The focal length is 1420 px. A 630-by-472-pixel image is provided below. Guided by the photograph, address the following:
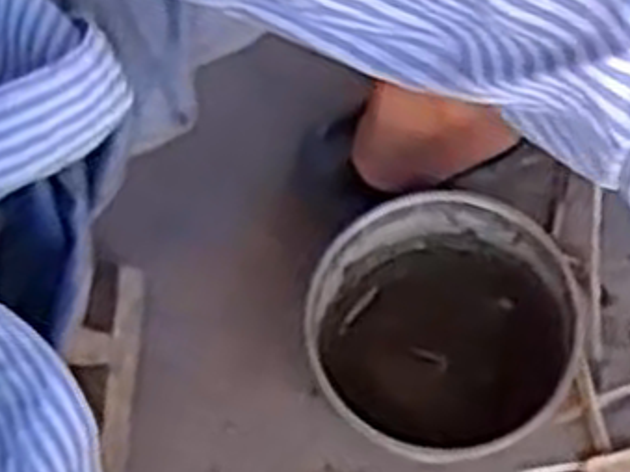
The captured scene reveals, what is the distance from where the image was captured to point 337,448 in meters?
0.886

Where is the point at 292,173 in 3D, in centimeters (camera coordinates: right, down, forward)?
(-1.4, -4.1, 94.8)

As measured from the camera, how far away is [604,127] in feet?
1.195

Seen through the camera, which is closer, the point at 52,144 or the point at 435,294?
the point at 52,144

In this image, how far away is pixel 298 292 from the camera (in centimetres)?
92.0

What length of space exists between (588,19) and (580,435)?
0.564 m

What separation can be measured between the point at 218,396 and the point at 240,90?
205 mm

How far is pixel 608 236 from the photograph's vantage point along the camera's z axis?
91.5cm

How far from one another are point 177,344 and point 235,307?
44 millimetres

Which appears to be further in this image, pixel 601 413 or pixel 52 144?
pixel 601 413

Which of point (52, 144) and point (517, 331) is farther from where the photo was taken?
point (517, 331)

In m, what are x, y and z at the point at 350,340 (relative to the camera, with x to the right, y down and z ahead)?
(0.022, 0.065, 0.883)

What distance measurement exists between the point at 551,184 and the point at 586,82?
582mm

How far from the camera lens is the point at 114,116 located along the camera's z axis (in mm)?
522

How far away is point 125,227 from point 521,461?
0.294m

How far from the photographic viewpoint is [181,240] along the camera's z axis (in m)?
0.936

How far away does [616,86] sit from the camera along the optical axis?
352 millimetres

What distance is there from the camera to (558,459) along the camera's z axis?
875 mm

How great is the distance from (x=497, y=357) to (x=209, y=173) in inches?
8.95

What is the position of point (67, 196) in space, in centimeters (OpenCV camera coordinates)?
(-9.4, -1.5, 55.6)

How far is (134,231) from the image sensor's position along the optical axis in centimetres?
93.0
